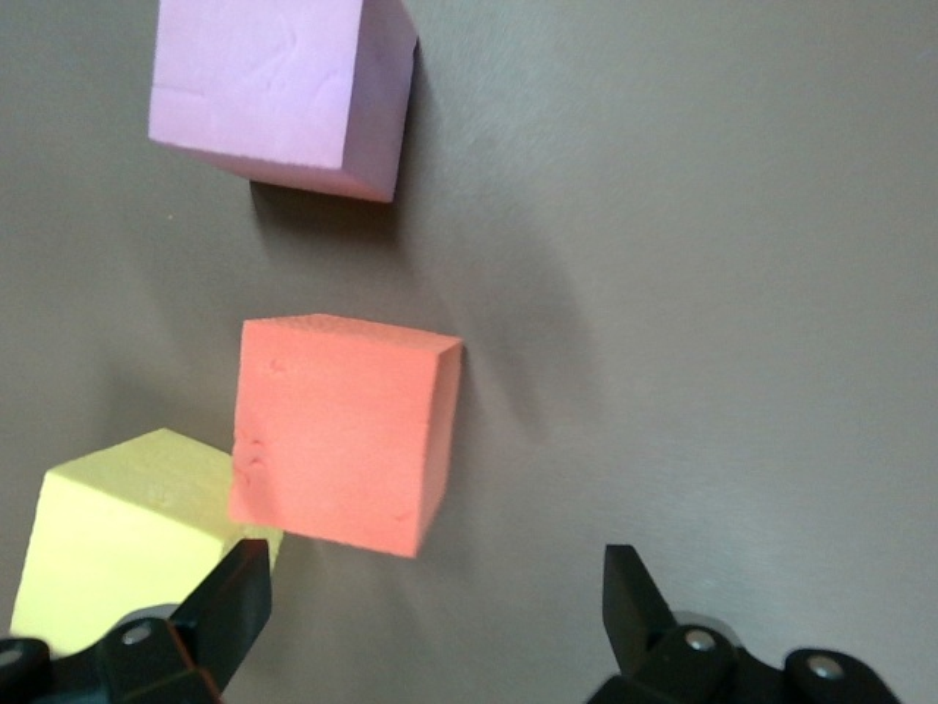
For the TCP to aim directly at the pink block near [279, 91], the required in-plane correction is 44mm to the left and 137mm up.
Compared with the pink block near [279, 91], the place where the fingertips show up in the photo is lower.
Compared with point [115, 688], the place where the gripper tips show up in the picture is higher.
